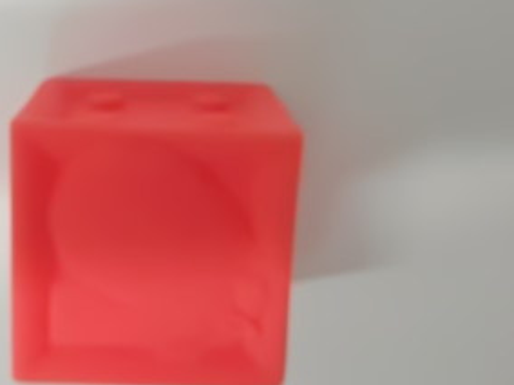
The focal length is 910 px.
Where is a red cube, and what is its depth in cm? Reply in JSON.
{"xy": [156, 188], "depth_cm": 17.0}
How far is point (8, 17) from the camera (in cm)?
21.2
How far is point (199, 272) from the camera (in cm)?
17.4
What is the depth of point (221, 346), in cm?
17.9
